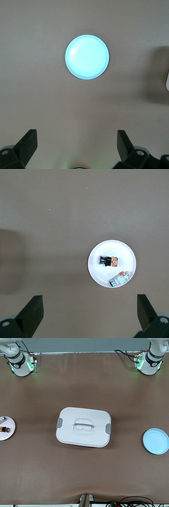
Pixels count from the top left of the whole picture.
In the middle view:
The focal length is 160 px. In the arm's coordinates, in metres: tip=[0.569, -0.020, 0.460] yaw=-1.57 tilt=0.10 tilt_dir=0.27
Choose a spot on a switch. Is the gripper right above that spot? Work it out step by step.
Switch: pixel (109, 260)
Spot straight below the gripper: (99, 252)
Offset right in the picture ≈ 0.036 m
Offset up in the picture ≈ -0.030 m
Picture right, in the arm's axes = (cos(yaw), sin(yaw)) = (cos(-1.57), sin(-1.57)) = (0.001, -1.000)
Picture up, in the arm's axes = (-sin(yaw), cos(yaw)) = (1.000, 0.001)
Move = offset right × picture right + offset up × picture up = 0.036 × (0.001, -1.000) + (-0.030) × (1.000, 0.001) = (-0.030, -0.036) m
Goal = tip + move = (0.569, -0.020) + (-0.030, -0.036) = (0.539, -0.056) m
Distance to move = √((-0.030)² + (-0.036)²) = 0.047 m
Lined up (within 0.02 m)? 0.047 ≥ 0.02, so no
